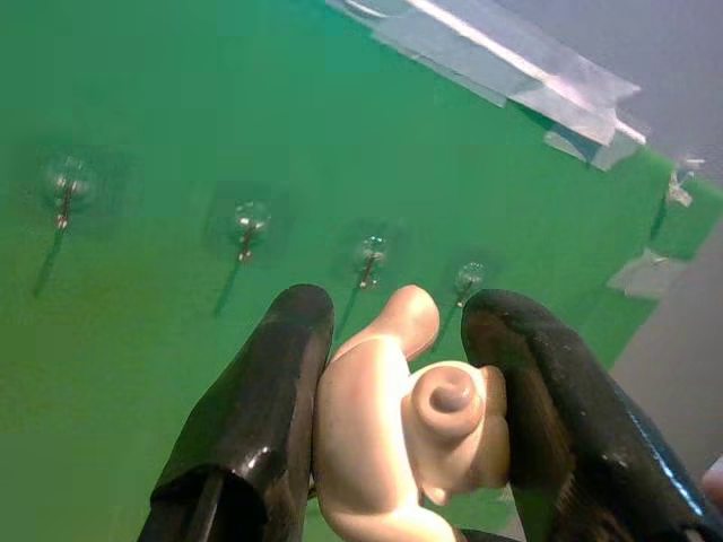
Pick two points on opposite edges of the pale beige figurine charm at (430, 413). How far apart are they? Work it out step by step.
True span ≈ 3.0 cm
Edge pixels: (316, 413), (504, 413)
Apparent span = 504 − 316 = 188 px
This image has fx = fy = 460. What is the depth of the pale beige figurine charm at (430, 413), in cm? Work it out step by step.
Depth = focal length × true span ÷ apparent span = 460 × 3.0 ÷ 188 = 7.3 cm
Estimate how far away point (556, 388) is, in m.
0.063
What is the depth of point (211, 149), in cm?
26.9
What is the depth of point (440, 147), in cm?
31.5
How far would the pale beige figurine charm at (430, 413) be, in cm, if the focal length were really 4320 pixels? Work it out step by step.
Depth = focal length × true span ÷ apparent span = 4320 × 3.0 ÷ 188 = 68.9 cm
